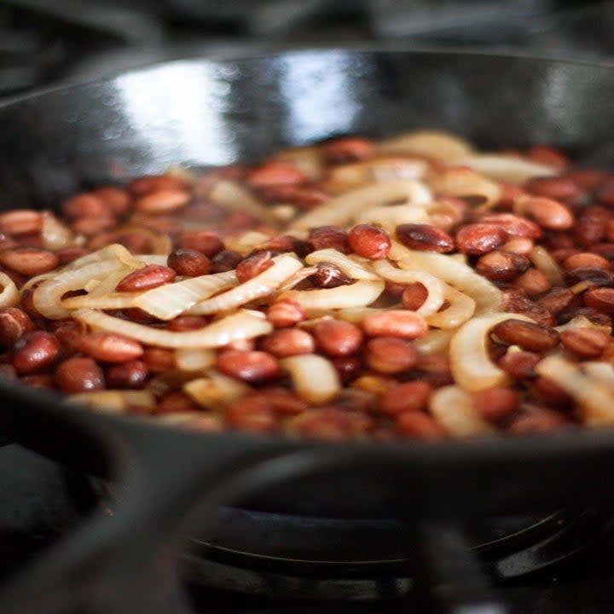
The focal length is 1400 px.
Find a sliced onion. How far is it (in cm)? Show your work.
Pixel: (181, 338)
Edges: (73, 316), (269, 332)
Size in the image = √((269 - 73)² + (332 - 316)²) = 197 px
Real size ≈ 4.4 cm
Distance = focal length · real size / size in the image = 1400 · 4.4 / 197 = 31.3 cm
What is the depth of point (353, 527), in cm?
30.3
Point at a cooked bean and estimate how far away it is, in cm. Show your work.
Pixel: (109, 347)
Edges: (77, 343), (142, 351)
Size in the image = √((142 - 77)² + (351 - 343)²) = 65 px
Real size ≈ 1.5 cm
Distance = focal length · real size / size in the image = 1400 · 1.5 / 65 = 32.3 cm
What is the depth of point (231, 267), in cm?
34.2
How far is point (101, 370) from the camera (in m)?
0.308
